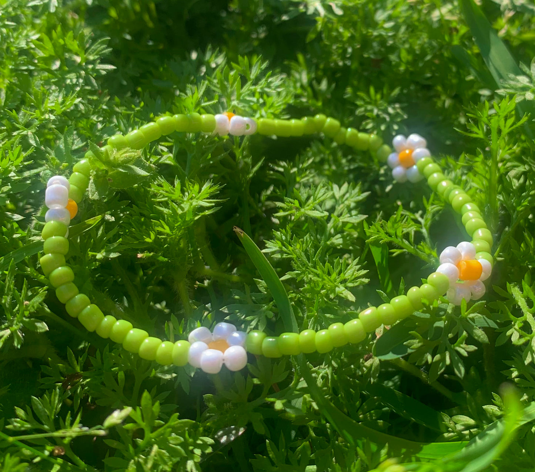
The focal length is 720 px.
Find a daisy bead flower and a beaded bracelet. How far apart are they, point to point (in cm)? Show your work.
Daisy bead flower: pixel (464, 272), depth ~ 10.6 cm
Beaded bracelet: pixel (226, 334), depth ~ 10.5 cm
Gap across the image ~ 3.6 cm
Depth gap = 10.6 - 10.5 = 0.1 cm
Total distance = sqrt(gap across the image**2 + depth gap**2) = sqrt(3.6**2 + 0.1**2) = 3.6 cm
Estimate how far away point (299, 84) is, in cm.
13.7
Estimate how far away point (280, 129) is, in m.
0.128
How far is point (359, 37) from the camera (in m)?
0.136
